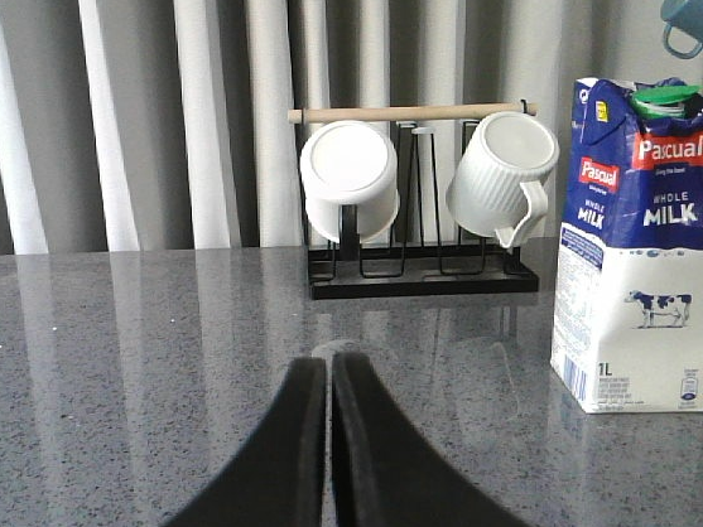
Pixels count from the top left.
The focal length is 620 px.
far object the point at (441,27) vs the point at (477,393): The point at (441,27)
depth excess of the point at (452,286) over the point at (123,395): 175 mm
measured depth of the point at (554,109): 743 mm
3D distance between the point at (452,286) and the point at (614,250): 248 mm
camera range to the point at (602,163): 375 mm
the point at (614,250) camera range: 354 mm
